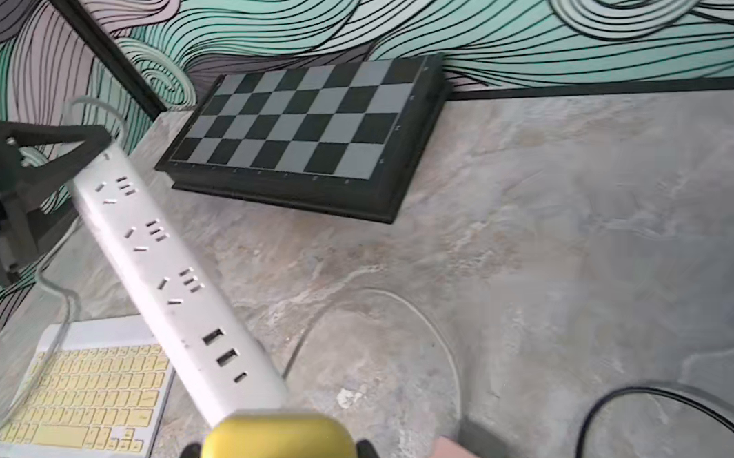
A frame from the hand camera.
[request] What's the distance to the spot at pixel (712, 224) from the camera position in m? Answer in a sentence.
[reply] Looking through the camera, the spot at pixel (712, 224) is about 0.360 m away.
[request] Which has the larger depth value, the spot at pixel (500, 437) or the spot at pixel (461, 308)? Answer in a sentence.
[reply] Between the spot at pixel (500, 437) and the spot at pixel (461, 308), the one lying at greater depth is the spot at pixel (461, 308).
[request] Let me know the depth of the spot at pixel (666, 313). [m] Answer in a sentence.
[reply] In this image, the depth of the spot at pixel (666, 313) is roughly 0.338 m.
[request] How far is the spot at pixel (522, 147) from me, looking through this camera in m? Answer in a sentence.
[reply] The picture puts the spot at pixel (522, 147) at a depth of 0.449 m.
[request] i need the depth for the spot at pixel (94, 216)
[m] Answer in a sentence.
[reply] From the look of it, the spot at pixel (94, 216) is 0.281 m from the camera.
